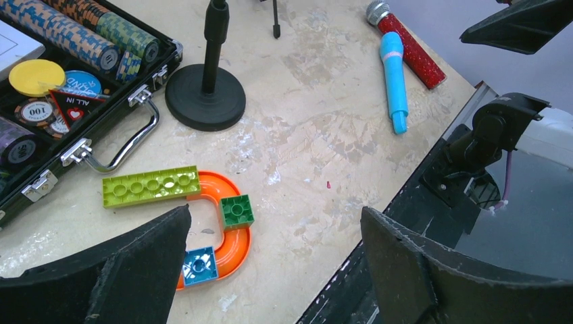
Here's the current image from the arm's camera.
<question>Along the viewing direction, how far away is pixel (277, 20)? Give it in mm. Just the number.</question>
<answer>509</answer>
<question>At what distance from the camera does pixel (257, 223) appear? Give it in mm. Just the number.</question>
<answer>355</answer>
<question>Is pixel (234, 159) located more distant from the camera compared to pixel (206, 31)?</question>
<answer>yes</answer>
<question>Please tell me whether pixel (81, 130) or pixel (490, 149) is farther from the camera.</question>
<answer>pixel (490, 149)</answer>
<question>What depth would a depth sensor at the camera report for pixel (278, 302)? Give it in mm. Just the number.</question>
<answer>322</answer>
